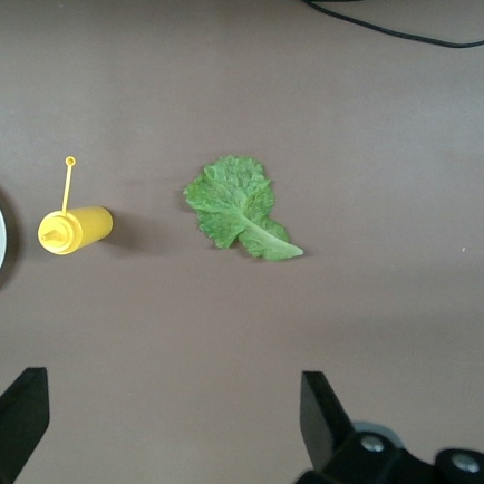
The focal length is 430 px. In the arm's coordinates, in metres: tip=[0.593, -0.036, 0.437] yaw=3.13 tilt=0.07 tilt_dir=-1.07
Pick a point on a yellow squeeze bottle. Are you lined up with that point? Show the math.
Yellow squeeze bottle: pixel (66, 230)
Going straight down, the gripper lands at: (208, 249)
Offset right in the image ≈ -0.143 m
Offset up in the image ≈ 0.040 m
Image right, in the arm's axes = (cos(yaw), sin(yaw)) = (cos(3.13), sin(3.13)) = (-1.000, 0.012)
Image up, in the arm's axes = (-sin(yaw), cos(yaw)) = (-0.012, -1.000)
Move = offset right · image right + offset up · image up = -0.143 · (-1.000, 0.012) + 0.040 · (-0.012, -1.000) = (0.143, -0.042) m
New position = tip + move = (0.593, -0.036) + (0.143, -0.042) = (0.736, -0.078) m
Length of the move = √(0.143² + (-0.042)²) = 0.149 m
Lined up (within 0.02 m)? 0.149 ≥ 0.02, so no
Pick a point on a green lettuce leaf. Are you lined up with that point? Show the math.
Green lettuce leaf: pixel (230, 196)
Going straight down, the gripper lands at: (208, 249)
Offset right in the image ≈ 0.031 m
Offset up in the image ≈ 0.073 m
Image right, in the arm's axes = (cos(yaw), sin(yaw)) = (cos(3.13), sin(3.13)) = (-1.000, 0.012)
Image up, in the arm's axes = (-sin(yaw), cos(yaw)) = (-0.012, -1.000)
Move = offset right · image right + offset up · image up = 0.031 · (-1.000, 0.012) + 0.073 · (-0.012, -1.000) = (-0.032, -0.073) m
New position = tip + move = (0.593, -0.036) + (-0.032, -0.073) = (0.561, -0.109) m
Length of the move = √((-0.032)² + (-0.073)²) = 0.080 m
Lined up (within 0.02 m)? 0.080 ≥ 0.02, so no
